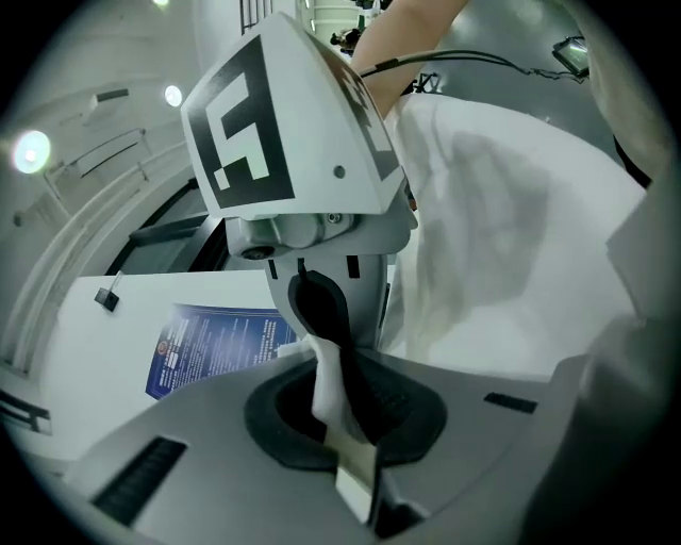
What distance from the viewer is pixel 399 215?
0.299 feet

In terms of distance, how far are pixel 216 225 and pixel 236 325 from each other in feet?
3.702

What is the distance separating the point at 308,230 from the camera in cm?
9.6

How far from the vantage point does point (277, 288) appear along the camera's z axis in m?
0.132

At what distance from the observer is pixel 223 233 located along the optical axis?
113.9 cm

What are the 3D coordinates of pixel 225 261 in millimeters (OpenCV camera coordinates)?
(-885, -58, 1093)

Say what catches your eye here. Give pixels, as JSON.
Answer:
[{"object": "cloth", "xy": [331, 375]}]

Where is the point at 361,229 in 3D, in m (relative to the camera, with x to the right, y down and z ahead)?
(0.013, -0.024, 0.097)

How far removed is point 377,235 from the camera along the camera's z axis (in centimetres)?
9.6

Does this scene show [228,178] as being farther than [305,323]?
No

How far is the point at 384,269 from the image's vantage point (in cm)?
10.3

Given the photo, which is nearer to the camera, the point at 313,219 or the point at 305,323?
the point at 313,219

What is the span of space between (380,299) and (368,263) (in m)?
0.027

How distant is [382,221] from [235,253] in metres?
0.098

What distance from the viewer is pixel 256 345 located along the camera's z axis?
1.107 ft

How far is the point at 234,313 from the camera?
0.387m

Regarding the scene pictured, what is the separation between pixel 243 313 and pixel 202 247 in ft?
3.055

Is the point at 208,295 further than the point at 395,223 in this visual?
Yes
